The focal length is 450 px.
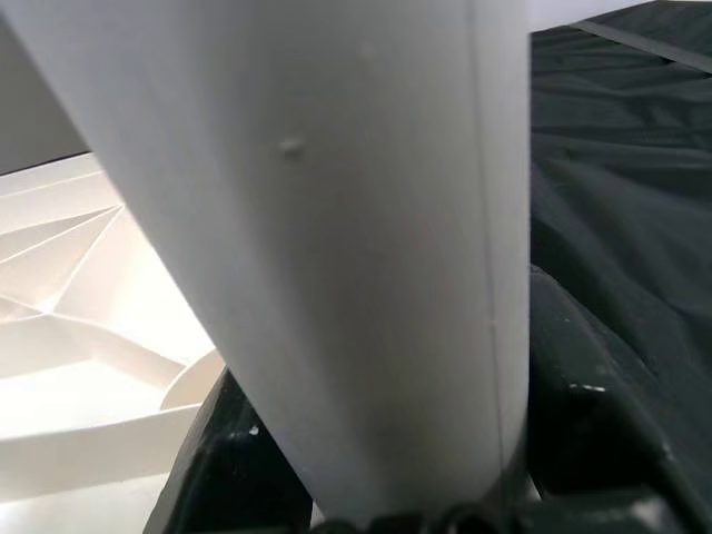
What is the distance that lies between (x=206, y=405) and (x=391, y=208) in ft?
0.128

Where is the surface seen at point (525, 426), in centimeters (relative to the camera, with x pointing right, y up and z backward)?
(2.3, -2.2, -6.1)

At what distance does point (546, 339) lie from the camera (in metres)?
0.061

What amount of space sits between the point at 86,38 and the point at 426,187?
37 millimetres

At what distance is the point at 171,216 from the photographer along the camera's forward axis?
0.175 feet

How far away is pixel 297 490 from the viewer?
0.208 feet

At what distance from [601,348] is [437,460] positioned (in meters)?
0.026

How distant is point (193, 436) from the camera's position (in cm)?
6.1

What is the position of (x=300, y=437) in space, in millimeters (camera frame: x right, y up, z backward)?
(-7, -23, -58)

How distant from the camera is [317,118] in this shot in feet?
0.149

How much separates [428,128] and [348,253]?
0.055 ft

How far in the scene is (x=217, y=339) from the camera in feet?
0.203

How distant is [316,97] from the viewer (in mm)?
44

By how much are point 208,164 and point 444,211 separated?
0.090 ft

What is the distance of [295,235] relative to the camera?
2.05 inches

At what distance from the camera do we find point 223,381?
68 millimetres

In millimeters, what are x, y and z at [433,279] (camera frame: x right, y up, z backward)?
(10, -2, -58)
